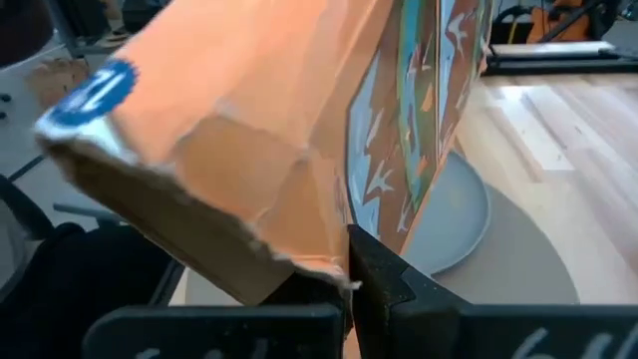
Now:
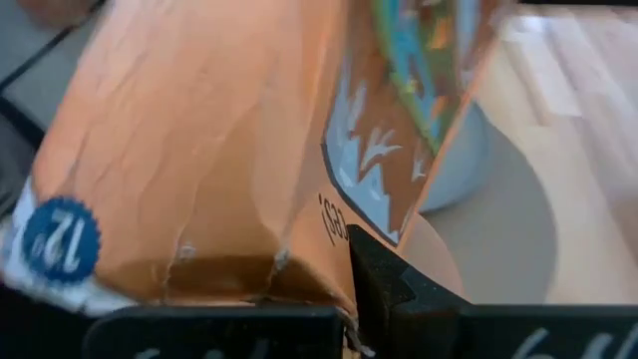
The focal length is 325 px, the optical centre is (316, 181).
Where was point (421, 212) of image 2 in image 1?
hidden
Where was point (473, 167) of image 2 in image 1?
[472, 224]
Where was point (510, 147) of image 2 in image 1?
[508, 203]
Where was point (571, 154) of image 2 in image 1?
[572, 207]
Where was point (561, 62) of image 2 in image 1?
[544, 123]
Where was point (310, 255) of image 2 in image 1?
moved
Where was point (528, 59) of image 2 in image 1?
[512, 122]
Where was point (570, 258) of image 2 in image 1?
hidden
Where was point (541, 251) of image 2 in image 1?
hidden
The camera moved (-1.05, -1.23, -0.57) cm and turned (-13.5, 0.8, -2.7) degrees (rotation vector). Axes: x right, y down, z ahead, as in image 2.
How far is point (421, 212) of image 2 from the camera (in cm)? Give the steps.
Match in image 1: hidden, so can't triangulate
Depth by eye ≈ 32.8 cm
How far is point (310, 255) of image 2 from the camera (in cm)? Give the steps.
Match in image 1: it moved, so can't triangulate
Depth by eye ≈ 7.1 cm
